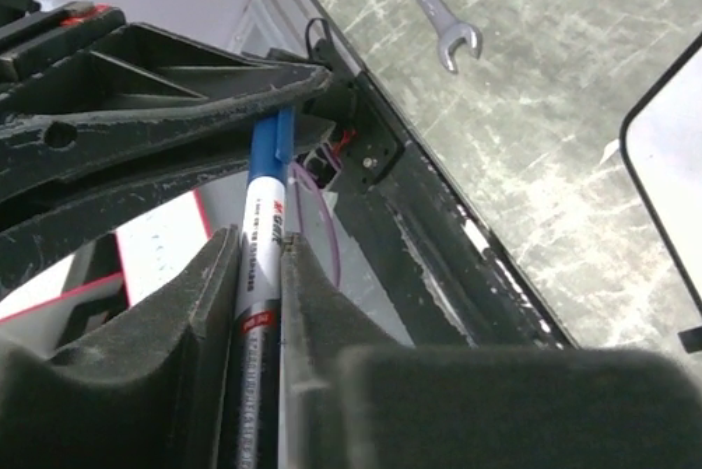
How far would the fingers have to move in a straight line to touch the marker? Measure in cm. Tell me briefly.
Close to 6.5 cm.
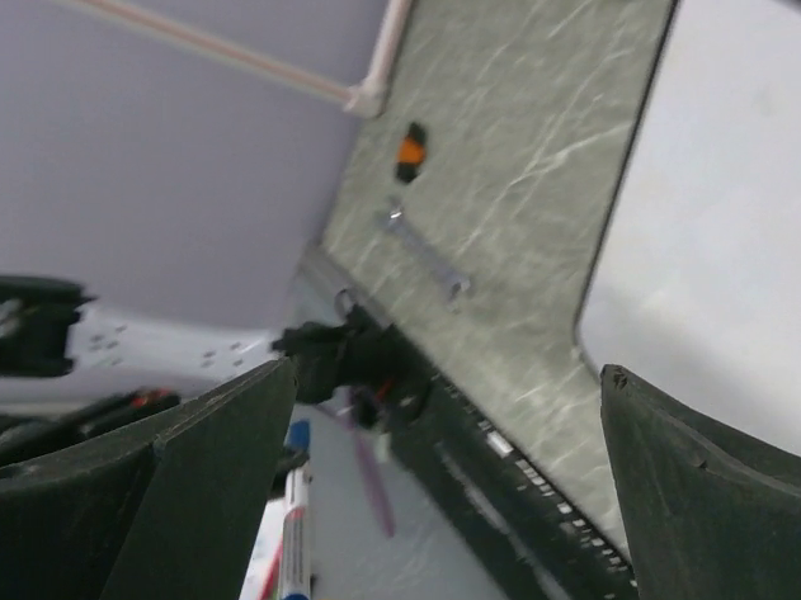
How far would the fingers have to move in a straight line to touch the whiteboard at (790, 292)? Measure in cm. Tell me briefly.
Close to 18.8 cm.
